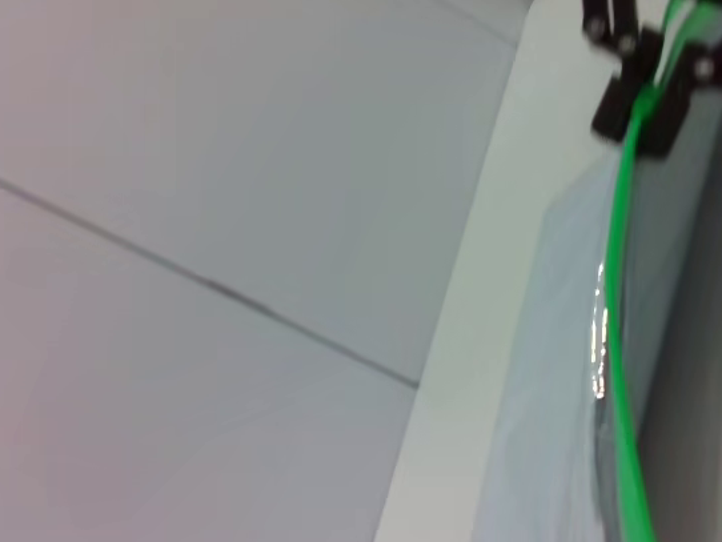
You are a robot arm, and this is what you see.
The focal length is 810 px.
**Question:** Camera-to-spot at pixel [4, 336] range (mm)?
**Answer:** Approximately 472 millimeters.

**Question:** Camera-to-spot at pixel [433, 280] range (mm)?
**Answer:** Approximately 606 millimeters.

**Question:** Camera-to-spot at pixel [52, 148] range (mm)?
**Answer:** Approximately 533 millimeters.

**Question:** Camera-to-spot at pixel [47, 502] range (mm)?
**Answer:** Approximately 446 millimeters.

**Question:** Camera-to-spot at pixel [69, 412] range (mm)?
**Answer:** Approximately 469 millimeters.

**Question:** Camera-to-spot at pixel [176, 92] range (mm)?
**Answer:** Approximately 587 millimeters.

